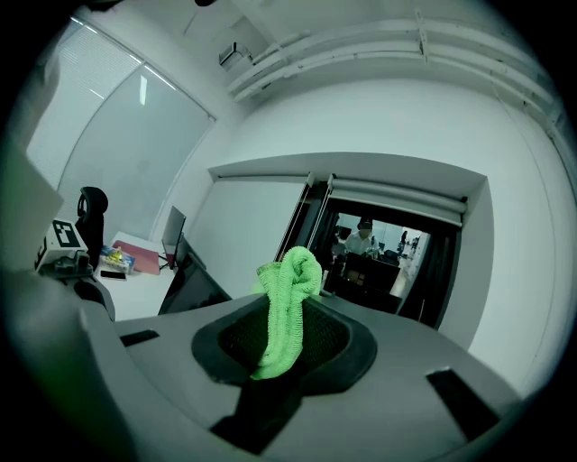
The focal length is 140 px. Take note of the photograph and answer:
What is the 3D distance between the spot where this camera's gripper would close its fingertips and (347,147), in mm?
670

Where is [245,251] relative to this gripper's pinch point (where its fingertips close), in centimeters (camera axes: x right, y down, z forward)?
(-27.3, 9.7, 75.5)

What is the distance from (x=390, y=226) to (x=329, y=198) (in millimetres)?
363

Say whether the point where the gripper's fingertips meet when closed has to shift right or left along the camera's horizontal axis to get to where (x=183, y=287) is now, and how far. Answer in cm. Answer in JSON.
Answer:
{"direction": "left", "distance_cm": 15.7}

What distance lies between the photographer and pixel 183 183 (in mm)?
1269

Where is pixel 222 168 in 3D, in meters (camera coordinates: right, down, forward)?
(-0.675, -0.611, 1.246)

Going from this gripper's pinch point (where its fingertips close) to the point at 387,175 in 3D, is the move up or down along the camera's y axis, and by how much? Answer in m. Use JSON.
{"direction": "up", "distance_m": 0.302}

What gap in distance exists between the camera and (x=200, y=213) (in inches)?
56.11

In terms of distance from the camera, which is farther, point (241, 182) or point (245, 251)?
point (241, 182)

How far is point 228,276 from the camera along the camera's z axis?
0.866 meters

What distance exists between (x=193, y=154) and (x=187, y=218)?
2.433 feet

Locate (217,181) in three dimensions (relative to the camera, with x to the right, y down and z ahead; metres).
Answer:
(-0.840, -0.552, 1.470)

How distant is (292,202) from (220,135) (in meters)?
1.463

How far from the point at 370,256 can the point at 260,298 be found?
0.708 metres

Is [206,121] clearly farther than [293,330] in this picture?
Yes

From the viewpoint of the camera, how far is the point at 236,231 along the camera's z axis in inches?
38.23

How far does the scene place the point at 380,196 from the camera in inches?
23.66

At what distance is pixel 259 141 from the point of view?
0.996 meters

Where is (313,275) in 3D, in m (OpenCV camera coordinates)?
(0.018, 0.034, 0.096)

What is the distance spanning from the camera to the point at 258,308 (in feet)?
0.269

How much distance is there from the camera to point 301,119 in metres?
0.826

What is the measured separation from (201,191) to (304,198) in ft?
4.341

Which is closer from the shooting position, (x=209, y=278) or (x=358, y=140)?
(x=209, y=278)

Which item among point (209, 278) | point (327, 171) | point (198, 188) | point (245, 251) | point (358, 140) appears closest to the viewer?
point (209, 278)

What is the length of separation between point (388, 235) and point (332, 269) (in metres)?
0.347

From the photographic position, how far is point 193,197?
1.385m

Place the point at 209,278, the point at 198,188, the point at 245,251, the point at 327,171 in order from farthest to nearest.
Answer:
the point at 198,188, the point at 245,251, the point at 327,171, the point at 209,278
